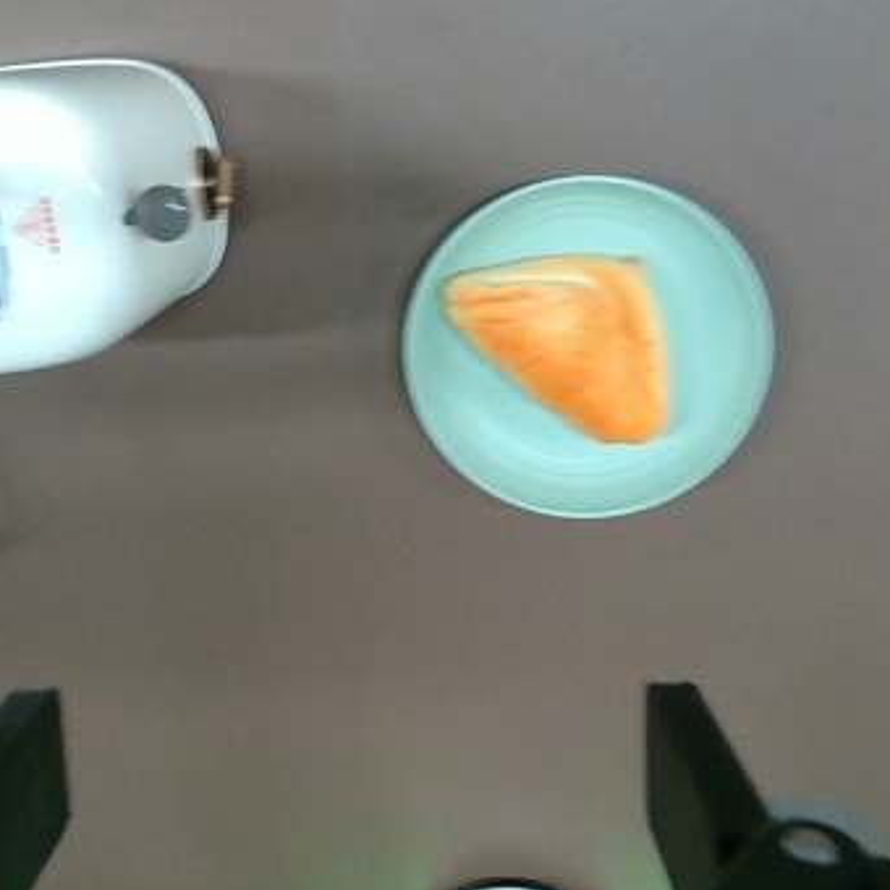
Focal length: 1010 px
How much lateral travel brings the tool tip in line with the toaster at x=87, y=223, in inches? Left by 5 inches.
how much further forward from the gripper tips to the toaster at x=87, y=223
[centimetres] 28 centimetres.
